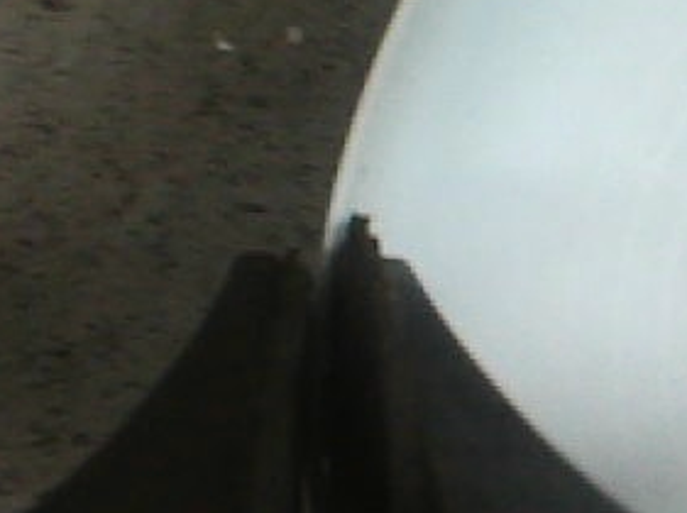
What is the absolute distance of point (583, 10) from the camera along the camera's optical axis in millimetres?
160

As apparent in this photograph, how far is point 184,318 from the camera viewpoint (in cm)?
24.3

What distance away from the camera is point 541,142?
161mm

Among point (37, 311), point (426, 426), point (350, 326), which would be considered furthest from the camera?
point (37, 311)

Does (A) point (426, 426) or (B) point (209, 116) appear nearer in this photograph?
(A) point (426, 426)

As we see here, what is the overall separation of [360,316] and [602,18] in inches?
2.85

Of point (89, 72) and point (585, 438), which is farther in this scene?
point (89, 72)

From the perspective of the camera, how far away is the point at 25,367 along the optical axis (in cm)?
23.2

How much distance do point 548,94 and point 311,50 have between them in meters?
0.105

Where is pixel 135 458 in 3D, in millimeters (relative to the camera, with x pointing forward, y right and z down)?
(83, -14, 13)

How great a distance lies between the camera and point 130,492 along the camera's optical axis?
0.078 m

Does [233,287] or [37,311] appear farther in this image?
[37,311]

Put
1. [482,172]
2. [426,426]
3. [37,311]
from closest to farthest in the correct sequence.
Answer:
[426,426]
[482,172]
[37,311]

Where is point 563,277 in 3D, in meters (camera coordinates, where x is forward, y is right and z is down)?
(0.165, 0.030, 0.003)

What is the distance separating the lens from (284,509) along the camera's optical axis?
0.078 metres

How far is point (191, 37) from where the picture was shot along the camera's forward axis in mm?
249

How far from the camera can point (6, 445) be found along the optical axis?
0.755ft

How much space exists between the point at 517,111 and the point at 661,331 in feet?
0.122

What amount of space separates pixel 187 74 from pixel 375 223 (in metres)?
0.106

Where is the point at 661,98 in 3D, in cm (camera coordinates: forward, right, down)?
(16.6, 4.4, -2.2)

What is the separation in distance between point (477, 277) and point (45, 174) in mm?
110

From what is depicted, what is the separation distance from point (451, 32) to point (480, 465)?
82 millimetres

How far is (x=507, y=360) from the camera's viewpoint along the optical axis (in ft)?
0.536
